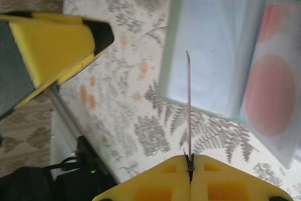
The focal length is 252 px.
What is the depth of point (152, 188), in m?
0.070
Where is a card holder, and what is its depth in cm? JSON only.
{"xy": [269, 80], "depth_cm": 16.6}
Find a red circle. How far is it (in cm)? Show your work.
Pixel: (270, 95)
Opposite edges: (261, 134), (279, 57)
Apparent size = sqrt((279 - 261)**2 + (134 - 57)**2) = 79 px
Physical size ~ 5.3 cm
Distance = focal length * physical size / apparent size = 252 * 5.3 / 79 = 16.9 cm
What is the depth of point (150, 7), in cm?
29.3
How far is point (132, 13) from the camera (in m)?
0.324
